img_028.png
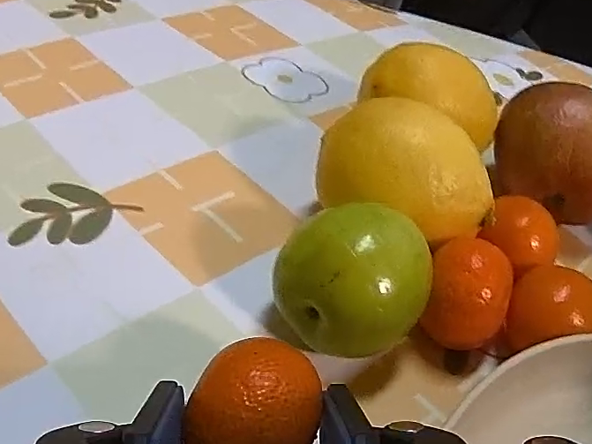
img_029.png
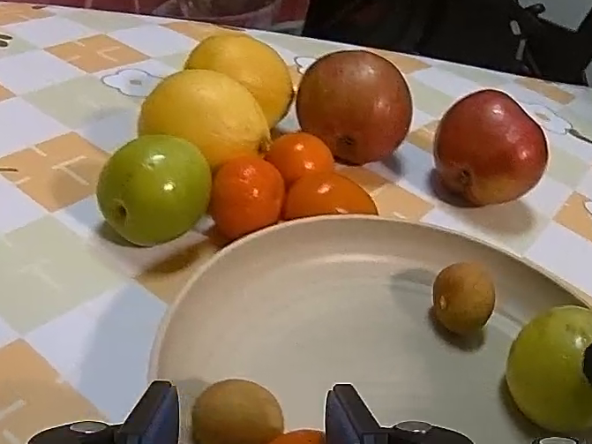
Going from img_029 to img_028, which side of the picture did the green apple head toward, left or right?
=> right
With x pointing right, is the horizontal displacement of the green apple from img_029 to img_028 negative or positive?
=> positive
